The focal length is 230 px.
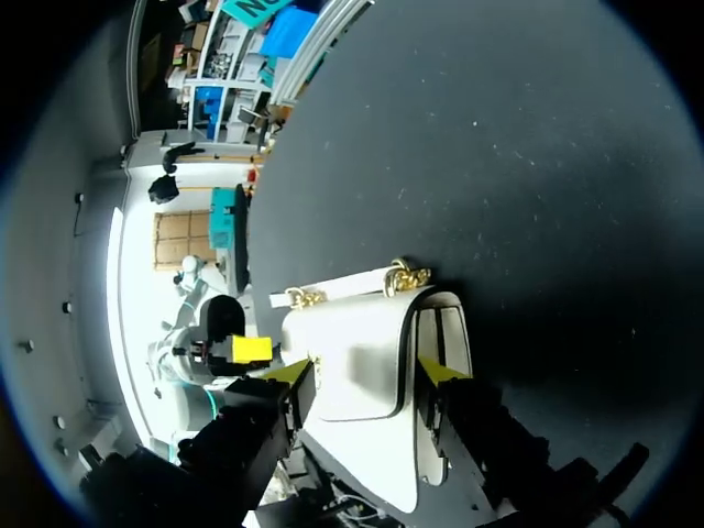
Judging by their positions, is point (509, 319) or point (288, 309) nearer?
point (509, 319)

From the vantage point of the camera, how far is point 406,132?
148 mm

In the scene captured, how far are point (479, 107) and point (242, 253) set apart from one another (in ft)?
4.61

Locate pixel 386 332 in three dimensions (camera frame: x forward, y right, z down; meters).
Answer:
(0.104, 0.010, 0.027)

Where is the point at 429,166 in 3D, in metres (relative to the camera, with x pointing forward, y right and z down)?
(0.136, 0.042, -0.069)

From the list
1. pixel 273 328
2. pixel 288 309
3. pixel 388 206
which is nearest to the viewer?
pixel 388 206

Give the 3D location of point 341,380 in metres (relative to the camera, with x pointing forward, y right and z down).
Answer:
(0.122, -0.013, 0.060)

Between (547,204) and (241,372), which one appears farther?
(241,372)

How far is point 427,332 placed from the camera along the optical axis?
0.11m

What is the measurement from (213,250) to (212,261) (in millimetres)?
153

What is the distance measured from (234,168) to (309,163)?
341.0 centimetres

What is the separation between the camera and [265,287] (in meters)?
0.52

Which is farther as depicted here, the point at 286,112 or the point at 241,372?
the point at 286,112

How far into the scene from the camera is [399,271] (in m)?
0.14

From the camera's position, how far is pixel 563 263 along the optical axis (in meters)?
0.08

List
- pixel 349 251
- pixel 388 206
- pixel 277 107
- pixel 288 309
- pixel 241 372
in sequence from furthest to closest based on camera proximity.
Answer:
pixel 277 107 > pixel 288 309 > pixel 241 372 > pixel 349 251 > pixel 388 206

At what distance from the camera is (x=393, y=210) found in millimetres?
166

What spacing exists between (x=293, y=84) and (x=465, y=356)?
34.79 inches

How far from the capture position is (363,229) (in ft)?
0.64

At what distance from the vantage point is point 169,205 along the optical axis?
226.8cm

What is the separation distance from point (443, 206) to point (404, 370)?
9.5 centimetres

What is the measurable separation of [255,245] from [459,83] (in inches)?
24.85

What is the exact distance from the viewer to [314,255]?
28.0 centimetres
